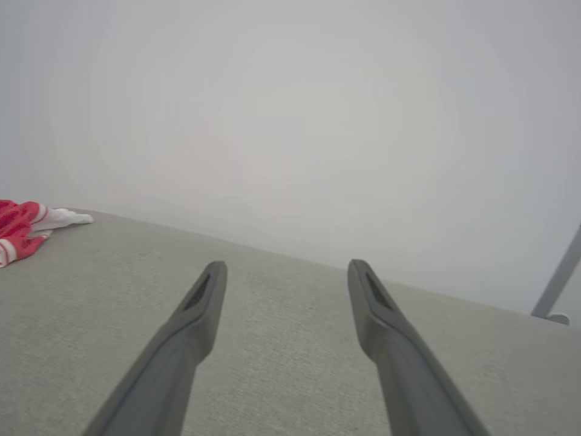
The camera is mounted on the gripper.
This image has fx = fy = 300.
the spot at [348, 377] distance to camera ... 27.0 cm
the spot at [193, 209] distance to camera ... 67.3 cm
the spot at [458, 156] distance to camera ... 50.7 cm
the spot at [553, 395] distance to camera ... 28.4 cm
